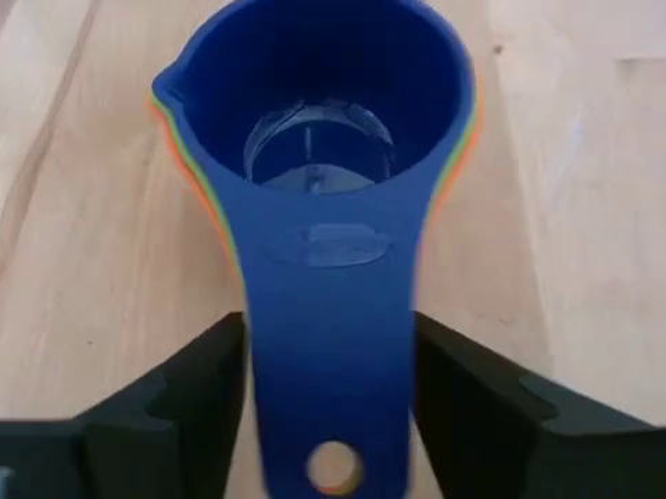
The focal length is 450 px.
Q1. How far forward must the end effector still travel before its fingertips draw even with the dark blue cup located at (315,125) in meters? Roughly is fine.
A1. 0.06 m

